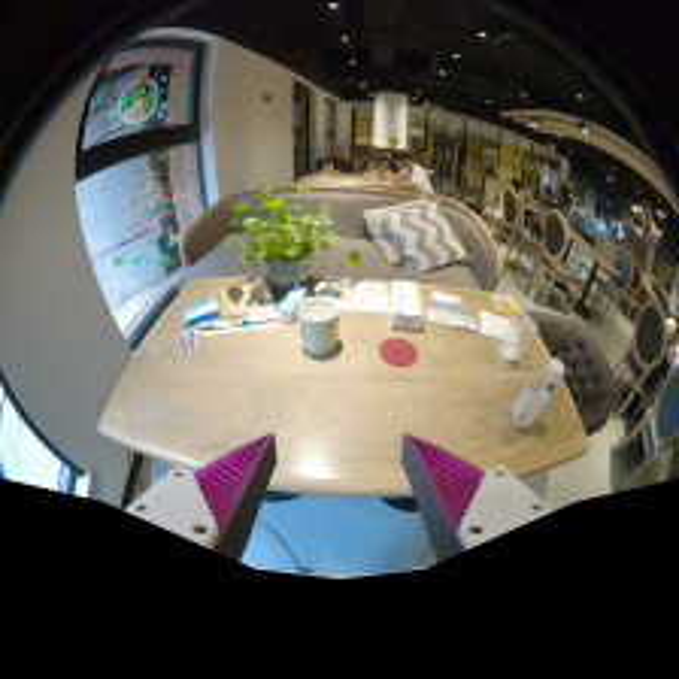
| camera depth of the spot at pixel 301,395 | 499 mm |
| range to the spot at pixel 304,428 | 445 mm |
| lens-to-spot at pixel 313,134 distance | 3567 mm |
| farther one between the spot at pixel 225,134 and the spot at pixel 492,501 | The spot at pixel 225,134 |
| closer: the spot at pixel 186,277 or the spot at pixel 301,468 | The spot at pixel 301,468 |
